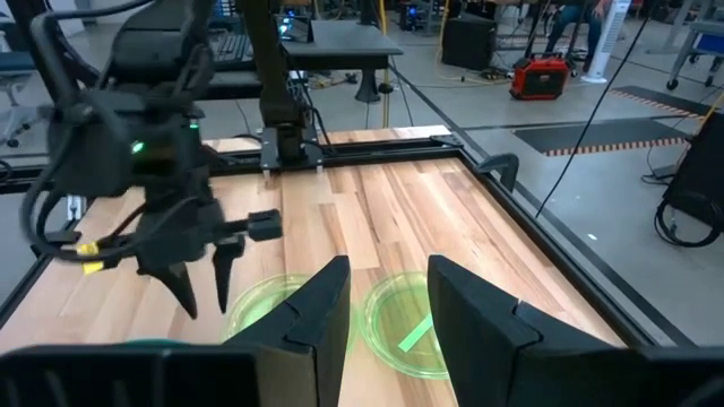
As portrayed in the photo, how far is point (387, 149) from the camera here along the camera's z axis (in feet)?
2.682

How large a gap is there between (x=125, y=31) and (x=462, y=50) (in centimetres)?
466.8

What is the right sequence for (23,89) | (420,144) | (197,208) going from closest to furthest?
(197,208) < (420,144) < (23,89)

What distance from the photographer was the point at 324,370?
0.213ft

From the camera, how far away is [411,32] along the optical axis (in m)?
5.716

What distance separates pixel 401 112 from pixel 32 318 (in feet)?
10.133

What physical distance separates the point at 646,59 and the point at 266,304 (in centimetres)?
623.6

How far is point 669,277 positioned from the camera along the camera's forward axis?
5.709 ft

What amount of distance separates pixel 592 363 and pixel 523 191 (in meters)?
2.447

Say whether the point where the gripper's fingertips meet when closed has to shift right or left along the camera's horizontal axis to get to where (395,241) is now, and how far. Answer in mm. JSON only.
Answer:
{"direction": "right", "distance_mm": 43}

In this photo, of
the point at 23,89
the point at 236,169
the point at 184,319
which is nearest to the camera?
the point at 184,319

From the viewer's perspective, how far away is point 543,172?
8.196 ft

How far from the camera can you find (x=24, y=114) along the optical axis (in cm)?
284.8

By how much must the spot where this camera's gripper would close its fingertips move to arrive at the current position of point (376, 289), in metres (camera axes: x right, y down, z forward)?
(0.010, 0.091, 0.374)

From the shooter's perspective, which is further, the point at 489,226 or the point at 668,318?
the point at 668,318

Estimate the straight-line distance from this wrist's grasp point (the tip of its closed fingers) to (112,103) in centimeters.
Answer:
24.7

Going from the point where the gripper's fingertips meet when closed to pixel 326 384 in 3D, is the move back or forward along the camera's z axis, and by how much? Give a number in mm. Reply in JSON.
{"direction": "back", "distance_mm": 42}

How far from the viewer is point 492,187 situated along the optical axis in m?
0.693

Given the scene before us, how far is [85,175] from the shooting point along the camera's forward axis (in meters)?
0.249

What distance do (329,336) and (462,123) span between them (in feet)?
10.814

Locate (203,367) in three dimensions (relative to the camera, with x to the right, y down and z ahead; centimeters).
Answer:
(-1.5, 1.5, 3.4)

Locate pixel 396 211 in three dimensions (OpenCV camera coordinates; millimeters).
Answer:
(62, 10, 636)

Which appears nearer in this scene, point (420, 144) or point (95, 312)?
point (95, 312)

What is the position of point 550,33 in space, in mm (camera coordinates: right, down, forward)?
(2120, -1933, 4073)

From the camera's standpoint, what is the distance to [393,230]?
59.3 centimetres

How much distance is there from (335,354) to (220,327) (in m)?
0.404

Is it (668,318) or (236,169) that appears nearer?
(236,169)
